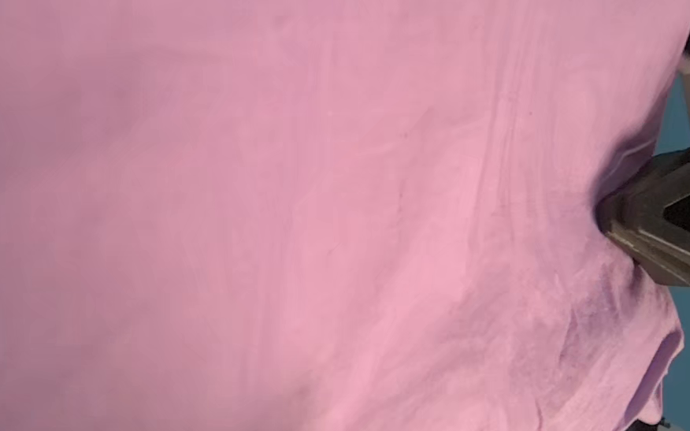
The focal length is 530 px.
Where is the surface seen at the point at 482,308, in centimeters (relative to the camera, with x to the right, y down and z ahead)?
(4.0, 2.5, 15.7)

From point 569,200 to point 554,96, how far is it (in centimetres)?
5.0

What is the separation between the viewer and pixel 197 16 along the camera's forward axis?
68mm

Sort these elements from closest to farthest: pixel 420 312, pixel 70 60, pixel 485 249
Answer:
pixel 70 60
pixel 420 312
pixel 485 249

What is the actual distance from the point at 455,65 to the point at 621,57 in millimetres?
117

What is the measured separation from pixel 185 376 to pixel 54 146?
0.137 feet

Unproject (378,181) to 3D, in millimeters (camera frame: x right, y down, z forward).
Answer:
(6, -6, 105)

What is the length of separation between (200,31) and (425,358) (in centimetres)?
9.7

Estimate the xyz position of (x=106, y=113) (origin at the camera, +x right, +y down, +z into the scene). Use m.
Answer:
(-0.029, -0.011, 0.062)

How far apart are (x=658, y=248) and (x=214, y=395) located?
0.223 metres

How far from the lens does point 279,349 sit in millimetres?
98

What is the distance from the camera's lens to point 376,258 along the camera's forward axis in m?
0.111

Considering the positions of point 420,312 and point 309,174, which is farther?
point 420,312

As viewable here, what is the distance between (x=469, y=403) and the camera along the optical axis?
153 millimetres

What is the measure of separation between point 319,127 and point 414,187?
33 mm

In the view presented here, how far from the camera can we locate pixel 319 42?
0.280 feet

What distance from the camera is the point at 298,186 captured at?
0.290 feet

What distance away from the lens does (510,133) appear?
0.489ft

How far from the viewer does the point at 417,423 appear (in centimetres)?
13.6

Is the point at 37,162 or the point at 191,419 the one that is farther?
the point at 191,419

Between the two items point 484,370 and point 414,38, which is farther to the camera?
point 484,370

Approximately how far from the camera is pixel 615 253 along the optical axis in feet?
0.809

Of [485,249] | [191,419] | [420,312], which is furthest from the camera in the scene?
[485,249]
